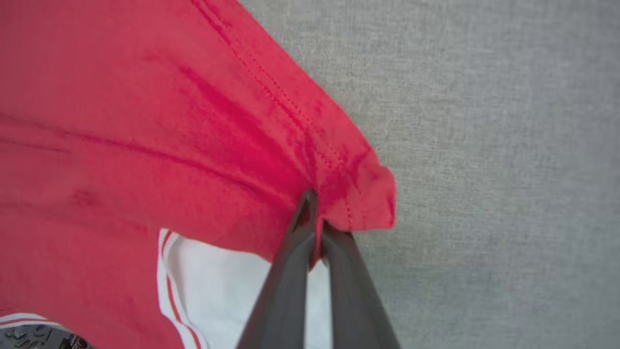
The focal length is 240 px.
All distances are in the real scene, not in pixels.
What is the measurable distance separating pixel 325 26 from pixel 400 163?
2.79 inches

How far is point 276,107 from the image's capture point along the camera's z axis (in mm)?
104

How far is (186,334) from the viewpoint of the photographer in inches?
5.39

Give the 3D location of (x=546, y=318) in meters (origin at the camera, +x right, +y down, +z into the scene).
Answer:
(0.128, 0.078, 0.120)

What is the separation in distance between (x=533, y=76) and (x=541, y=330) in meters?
0.134

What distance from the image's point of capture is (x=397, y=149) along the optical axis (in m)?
0.110

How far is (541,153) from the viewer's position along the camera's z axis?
0.350 feet

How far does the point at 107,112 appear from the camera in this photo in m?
0.114

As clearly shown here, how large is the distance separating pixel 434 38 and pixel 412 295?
0.126 meters

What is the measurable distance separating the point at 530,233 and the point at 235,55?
0.164 m

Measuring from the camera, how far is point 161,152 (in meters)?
0.115

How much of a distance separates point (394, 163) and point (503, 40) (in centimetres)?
7.2

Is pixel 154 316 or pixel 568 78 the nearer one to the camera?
pixel 568 78

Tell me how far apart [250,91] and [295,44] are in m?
0.030

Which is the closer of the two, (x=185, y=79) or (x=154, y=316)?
(x=185, y=79)

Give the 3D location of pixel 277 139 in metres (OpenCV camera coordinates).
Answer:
(-0.014, -0.015, 0.105)

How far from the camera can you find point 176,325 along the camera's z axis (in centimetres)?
13.6

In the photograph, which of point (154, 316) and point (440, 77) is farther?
point (154, 316)

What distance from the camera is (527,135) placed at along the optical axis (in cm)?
10.6

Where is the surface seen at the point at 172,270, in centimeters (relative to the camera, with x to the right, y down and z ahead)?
(-7.1, 5.0, 12.2)

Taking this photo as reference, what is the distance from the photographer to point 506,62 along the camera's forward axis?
10.2 cm
